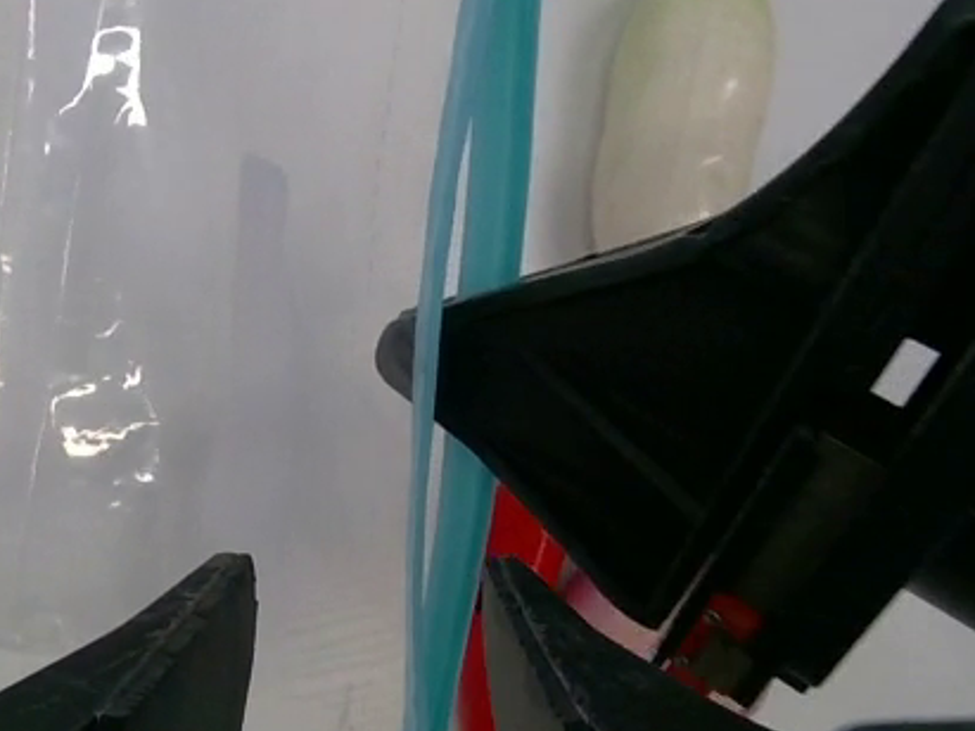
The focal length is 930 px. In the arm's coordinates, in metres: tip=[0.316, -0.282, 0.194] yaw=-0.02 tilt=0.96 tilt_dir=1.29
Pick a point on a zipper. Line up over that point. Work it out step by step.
Zipper: pixel (480, 245)
Going straight down, the gripper lands at: (206, 532)
Error right in the picture ≈ 0.026 m
Error up in the picture ≈ 0.058 m
Picture right, in the arm's axes = (cos(yaw), sin(yaw)) = (cos(-0.02), sin(-0.02)) = (1.000, -0.020)
Picture up, in the arm's axes = (-sin(yaw), cos(yaw)) = (0.020, 1.000)
Move = error right × picture right + error up × picture up = 0.026 × (1.000, -0.020) + 0.058 × (0.020, 1.000) = (0.027, 0.057) m
New position = tip + move = (0.316, -0.282) + (0.027, 0.057) = (0.343, -0.225) m
Length of the move = √(0.027² + 0.057²) = 0.063 m
Lined up before the move (within 0.02 m)? 0.063 ≥ 0.02, so no
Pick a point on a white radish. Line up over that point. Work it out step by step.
White radish: pixel (682, 93)
Going straight down, the gripper lands at: (206, 532)
Error right in the picture ≈ 0.154 m
Error up in the picture ≈ 0.151 m
Picture right, in the arm's axes = (cos(yaw), sin(yaw)) = (cos(-0.02), sin(-0.02)) = (1.000, -0.020)
Picture up, in the arm's axes = (-sin(yaw), cos(yaw)) = (0.020, 1.000)
Move = error right × picture right + error up × picture up = 0.154 × (1.000, -0.020) + 0.151 × (0.020, 1.000) = (0.157, 0.148) m
New position = tip + move = (0.316, -0.282) + (0.157, 0.148) = (0.473, -0.134) m
Length of the move = √(0.157² + 0.148²) = 0.216 m
Lined up before the move (within 0.02 m)? 0.216 ≥ 0.02, so no
